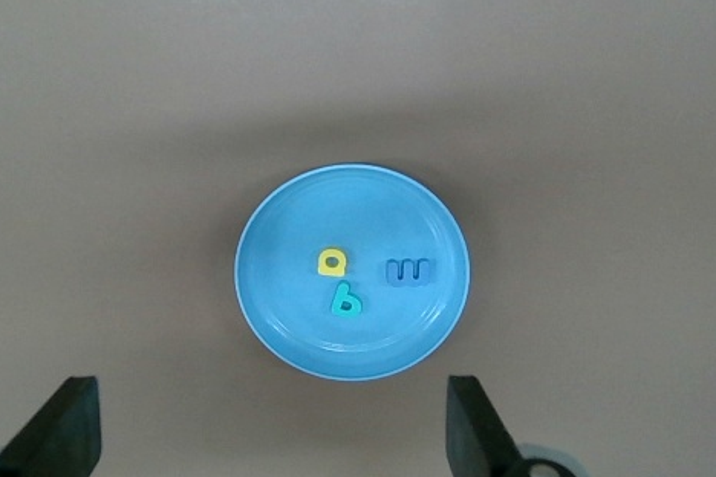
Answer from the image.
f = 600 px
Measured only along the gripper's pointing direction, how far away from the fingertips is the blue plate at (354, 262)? 34.8 cm
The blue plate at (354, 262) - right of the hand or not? Yep
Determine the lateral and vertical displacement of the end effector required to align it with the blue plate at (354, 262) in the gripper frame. 4.6 cm right / 5.2 cm down
